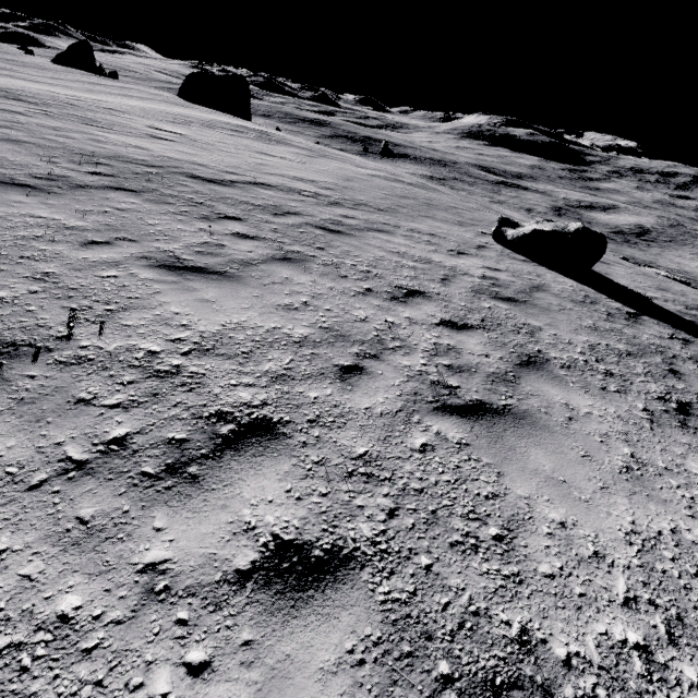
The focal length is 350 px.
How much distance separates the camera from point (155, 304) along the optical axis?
391 cm

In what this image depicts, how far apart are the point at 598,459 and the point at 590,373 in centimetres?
204

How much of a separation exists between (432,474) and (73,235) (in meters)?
5.71

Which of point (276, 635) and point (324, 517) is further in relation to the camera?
point (324, 517)

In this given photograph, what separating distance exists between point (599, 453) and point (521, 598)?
208cm

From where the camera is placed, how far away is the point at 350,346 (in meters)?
4.11

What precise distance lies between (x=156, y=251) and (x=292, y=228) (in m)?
3.13

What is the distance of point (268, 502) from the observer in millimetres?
2277

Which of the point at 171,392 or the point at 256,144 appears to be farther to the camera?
the point at 256,144

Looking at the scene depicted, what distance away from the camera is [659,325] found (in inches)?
310

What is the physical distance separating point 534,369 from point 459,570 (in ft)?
10.9

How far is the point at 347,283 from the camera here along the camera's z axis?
5699 mm

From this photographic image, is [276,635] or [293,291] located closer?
[276,635]

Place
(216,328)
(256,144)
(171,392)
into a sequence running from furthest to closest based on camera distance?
(256,144) > (216,328) > (171,392)

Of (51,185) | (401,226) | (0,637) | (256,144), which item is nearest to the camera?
(0,637)

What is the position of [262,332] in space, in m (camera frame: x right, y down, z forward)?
(-0.97, -0.19, 3.92)

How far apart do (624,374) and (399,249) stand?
4961 millimetres

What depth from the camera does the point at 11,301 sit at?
3402 millimetres

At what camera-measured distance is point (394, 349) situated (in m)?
4.29

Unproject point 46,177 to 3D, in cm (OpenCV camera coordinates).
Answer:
(-582, -330, 671)

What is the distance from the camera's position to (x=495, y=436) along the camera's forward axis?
336cm

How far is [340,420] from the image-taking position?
10.0 feet

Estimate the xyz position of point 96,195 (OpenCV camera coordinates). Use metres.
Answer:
(-4.68, -2.84, 6.47)
